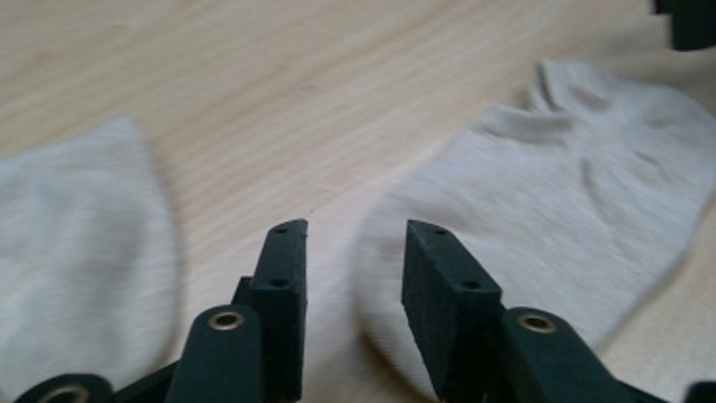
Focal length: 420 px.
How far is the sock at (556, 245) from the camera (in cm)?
15.7
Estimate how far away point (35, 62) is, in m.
0.217
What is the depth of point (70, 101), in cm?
19.9
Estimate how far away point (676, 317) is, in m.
0.132
